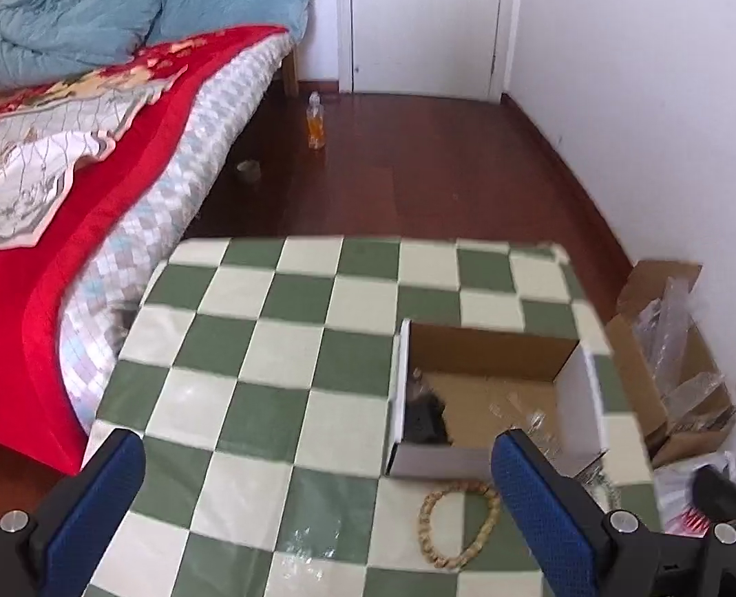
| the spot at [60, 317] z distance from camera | 15 in |
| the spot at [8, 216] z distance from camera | 20 in |
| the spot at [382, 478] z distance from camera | 13 in |
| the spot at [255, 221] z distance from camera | 50 in |
